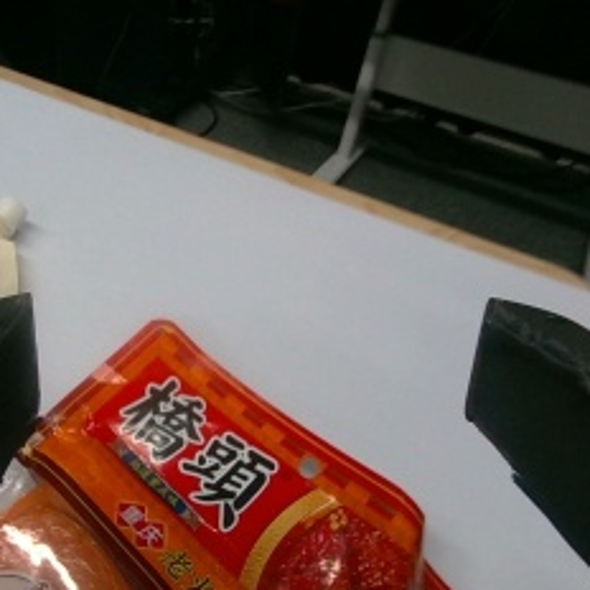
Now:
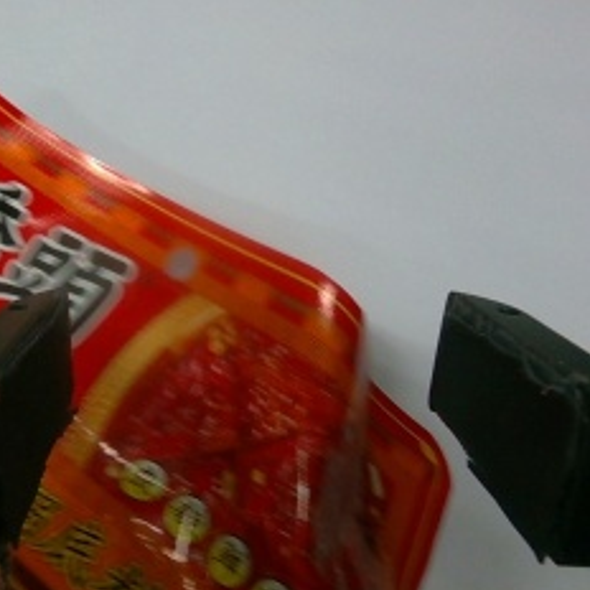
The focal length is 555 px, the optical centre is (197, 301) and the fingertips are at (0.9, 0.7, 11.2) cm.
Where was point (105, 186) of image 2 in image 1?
[256, 408]
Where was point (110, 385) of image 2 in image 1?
[267, 543]
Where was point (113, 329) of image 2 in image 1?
[267, 505]
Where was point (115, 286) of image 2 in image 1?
[266, 477]
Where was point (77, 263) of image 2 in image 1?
[241, 458]
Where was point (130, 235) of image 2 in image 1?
[274, 443]
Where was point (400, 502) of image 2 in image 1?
out of view
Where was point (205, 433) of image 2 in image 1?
[329, 580]
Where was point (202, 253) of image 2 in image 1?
[322, 462]
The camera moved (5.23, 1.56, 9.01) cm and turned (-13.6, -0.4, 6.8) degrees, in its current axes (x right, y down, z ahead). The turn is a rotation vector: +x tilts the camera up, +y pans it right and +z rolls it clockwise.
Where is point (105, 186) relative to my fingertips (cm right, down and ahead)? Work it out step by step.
Same point in image 1: (256, 408)
Lens distortion: small
Corrected for the turn = (256, 408) rotated by (13.6, 0.4, -6.8) degrees = (263, 267)
Parallax in x = 263 − 105 = 158 px
Pixels from centre = 263 − 197 = 66 px
Depth = (focal length × move right − pixels from centre × move ahead) ÷ parallax = (555 × 5.23 − 66 × 9.01) ÷ 158 = (2902.65 − 594.66) ÷ 158 = 2307.99 ÷ 158 = 14.6 cm
Right of the camera = (x − centre x) × depth ÷ focal length = (105 − 197) × 14.6 ÷ 555 = -2.4 cm
Down from the camera = (y − centre y) × depth ÷ focal length = (186 − 301) × 14.6 ÷ 555 = -3.0 cm
Offset = (right, down, depth) − fingertips = (-2.4, -3.0, 14.6) − (0.9, 0.7, 11.2) = (-3.3, -3.7, 3.4) cm
Between the fingers? no
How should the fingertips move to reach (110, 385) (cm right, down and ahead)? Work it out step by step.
Same point in image 1: (267, 543)
Lens distortion: small
Corrected for the turn = (267, 543) rotated by (13.6, 0.4, -6.8) degrees = (285, 390)
Parallax in x = 285 − 110 = 175 px
Pixels from centre = 285 − 197 = 88 px
Depth = (focal length × move right − pixels from centre × move ahead) ÷ parallax = (555 × 5.23 − 88 × 9.01) ÷ 175 = (2902.65 − 792.88) ÷ 175 = 2109.77 ÷ 175 = 12.1 cm
Right of the camera = (x − centre x) × depth ÷ focal length = (110 − 197) × 12.1 ÷ 555 = -1.9 cm
Down from the camera = (y − centre y) × depth ÷ focal length = (385 − 301) × 12.1 ÷ 555 = 1.8 cm
Offset = (right, down, depth) − fingertips = (-1.9, 1.8, 12.1) − (0.9, 0.7, 11.2) = (-2.8, 1.1, 0.9) cm
Between the fingers? maybe
